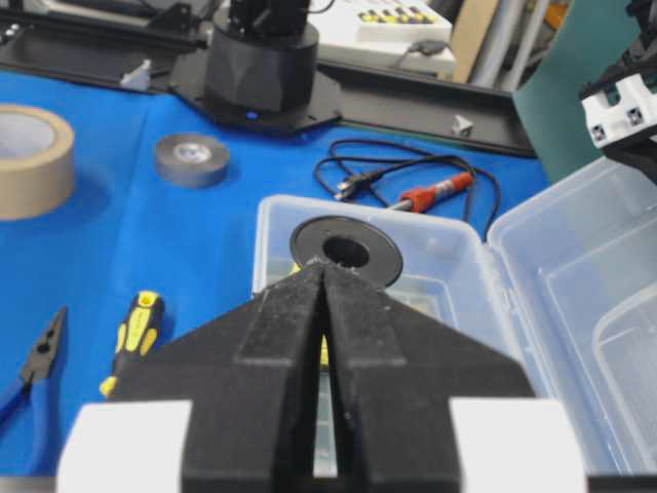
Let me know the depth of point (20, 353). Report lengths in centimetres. 44.8
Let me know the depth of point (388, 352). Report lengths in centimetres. 10.0
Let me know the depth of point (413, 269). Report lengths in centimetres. 52.8
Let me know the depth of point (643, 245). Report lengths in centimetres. 44.1
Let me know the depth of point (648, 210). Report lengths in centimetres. 44.8
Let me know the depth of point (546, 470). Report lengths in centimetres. 7.9
